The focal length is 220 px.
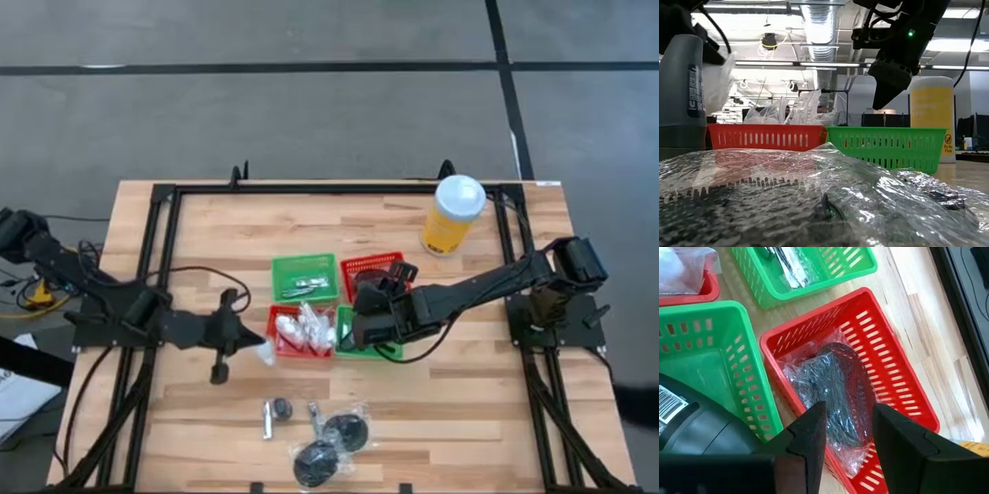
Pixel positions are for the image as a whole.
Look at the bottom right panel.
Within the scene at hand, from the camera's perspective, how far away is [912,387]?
0.212m

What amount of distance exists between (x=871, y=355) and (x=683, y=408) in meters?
0.165

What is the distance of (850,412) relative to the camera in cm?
18.7

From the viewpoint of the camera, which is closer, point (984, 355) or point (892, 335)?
point (892, 335)

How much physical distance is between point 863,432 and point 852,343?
3.56 inches

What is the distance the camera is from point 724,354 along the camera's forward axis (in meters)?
0.178

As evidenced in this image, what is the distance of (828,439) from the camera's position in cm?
17.5

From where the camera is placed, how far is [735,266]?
0.200 meters

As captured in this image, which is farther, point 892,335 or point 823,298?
point 823,298

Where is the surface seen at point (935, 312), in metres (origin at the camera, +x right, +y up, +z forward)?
(0.169, 0.088, 0.335)

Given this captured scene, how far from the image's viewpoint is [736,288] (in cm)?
19.8

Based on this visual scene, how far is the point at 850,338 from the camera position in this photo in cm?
23.0

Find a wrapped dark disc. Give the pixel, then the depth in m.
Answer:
[831,395], 0.178 m

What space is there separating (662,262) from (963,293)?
0.388 metres

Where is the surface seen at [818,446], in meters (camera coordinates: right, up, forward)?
(-0.002, -0.027, 0.078)

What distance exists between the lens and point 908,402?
22.2cm

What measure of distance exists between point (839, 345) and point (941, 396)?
0.200 metres

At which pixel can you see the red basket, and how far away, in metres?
(896, 377), 0.218 metres

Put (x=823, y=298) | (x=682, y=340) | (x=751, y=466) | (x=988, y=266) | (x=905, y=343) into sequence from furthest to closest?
(x=988, y=266) → (x=905, y=343) → (x=823, y=298) → (x=682, y=340) → (x=751, y=466)
